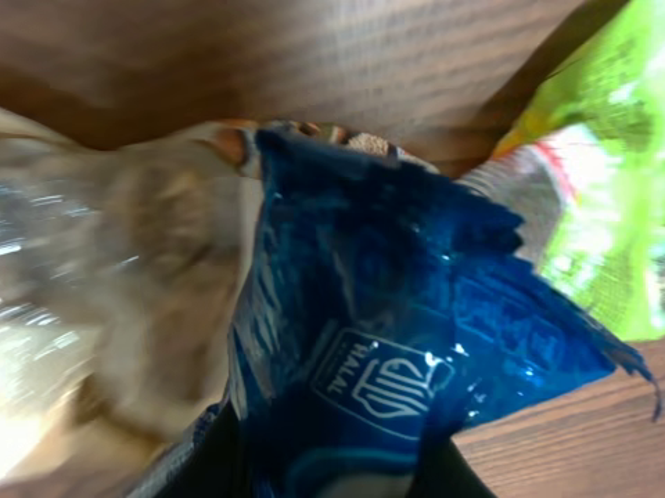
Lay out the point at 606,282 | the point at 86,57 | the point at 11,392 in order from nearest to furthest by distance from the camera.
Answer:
the point at 86,57
the point at 11,392
the point at 606,282

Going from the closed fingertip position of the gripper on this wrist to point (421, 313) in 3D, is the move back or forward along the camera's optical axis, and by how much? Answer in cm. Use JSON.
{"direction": "back", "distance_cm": 2.4}

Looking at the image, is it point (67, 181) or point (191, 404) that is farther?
point (191, 404)

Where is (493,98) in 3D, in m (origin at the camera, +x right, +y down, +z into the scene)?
(0.057, -0.054, 0.162)

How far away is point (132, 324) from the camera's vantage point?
0.540ft

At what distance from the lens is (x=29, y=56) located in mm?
138

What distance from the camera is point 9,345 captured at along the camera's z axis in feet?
0.511

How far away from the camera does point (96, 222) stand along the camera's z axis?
15.2cm

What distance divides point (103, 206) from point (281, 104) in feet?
0.232

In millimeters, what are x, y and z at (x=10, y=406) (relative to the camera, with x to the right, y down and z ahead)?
(-120, 59, 162)

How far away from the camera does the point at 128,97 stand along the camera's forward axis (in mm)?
148

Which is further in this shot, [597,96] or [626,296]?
[626,296]

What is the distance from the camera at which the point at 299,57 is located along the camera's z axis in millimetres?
147

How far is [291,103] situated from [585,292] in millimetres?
135

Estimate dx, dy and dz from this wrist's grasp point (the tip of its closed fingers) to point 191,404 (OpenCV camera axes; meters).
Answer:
(-0.051, 0.027, 0.080)

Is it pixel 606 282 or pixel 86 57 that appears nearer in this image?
pixel 86 57

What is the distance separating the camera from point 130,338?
166 mm

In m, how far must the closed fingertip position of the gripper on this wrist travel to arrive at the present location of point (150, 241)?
0.093

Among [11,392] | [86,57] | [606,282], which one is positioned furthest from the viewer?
[606,282]

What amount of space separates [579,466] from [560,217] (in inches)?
8.55

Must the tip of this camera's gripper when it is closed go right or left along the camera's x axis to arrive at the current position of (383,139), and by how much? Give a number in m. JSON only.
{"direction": "right", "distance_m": 0.022}

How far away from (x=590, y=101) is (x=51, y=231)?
0.615 ft

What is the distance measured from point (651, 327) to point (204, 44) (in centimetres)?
20.7

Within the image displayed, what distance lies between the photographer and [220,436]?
0.072 meters

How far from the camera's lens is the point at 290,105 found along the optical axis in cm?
15.5

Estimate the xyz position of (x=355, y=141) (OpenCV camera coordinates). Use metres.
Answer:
(0.008, -0.037, 0.158)

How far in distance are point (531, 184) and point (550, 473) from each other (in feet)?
0.751
